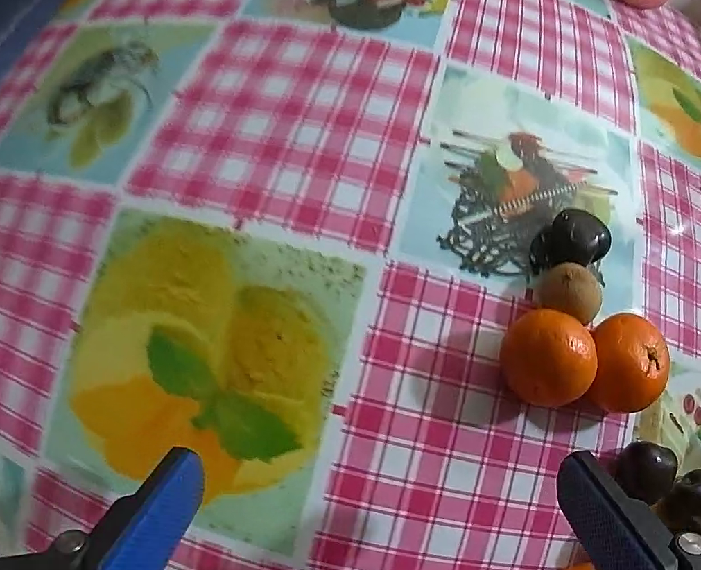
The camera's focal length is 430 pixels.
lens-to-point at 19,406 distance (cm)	14.2
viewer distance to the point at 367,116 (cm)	19.1
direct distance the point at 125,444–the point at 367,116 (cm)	17.6
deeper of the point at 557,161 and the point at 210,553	point at 557,161
